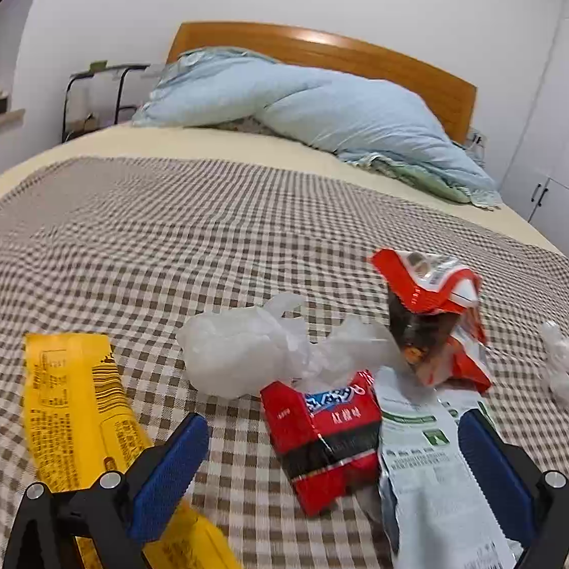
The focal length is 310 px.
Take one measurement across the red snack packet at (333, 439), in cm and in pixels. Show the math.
Real size ≈ 5.5 cm
Edges: (276, 453), (380, 429)
Size in pixels = √((380 - 276)² + (453 - 429)²) = 107 px
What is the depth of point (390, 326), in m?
0.197
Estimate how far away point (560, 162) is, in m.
1.214
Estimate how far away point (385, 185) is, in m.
0.720
